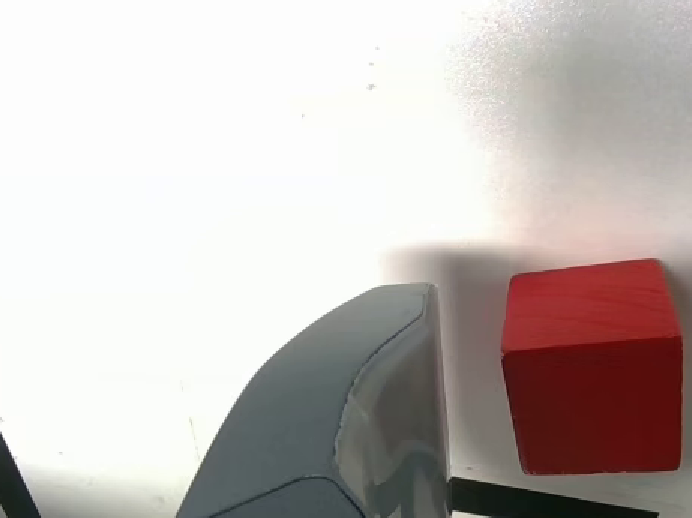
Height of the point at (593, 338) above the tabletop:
0.039 m
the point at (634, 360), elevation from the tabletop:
0.040 m
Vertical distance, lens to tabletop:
0.152 m
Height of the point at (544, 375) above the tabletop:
0.043 m
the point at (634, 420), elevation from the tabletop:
0.041 m
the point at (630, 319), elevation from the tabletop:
0.032 m
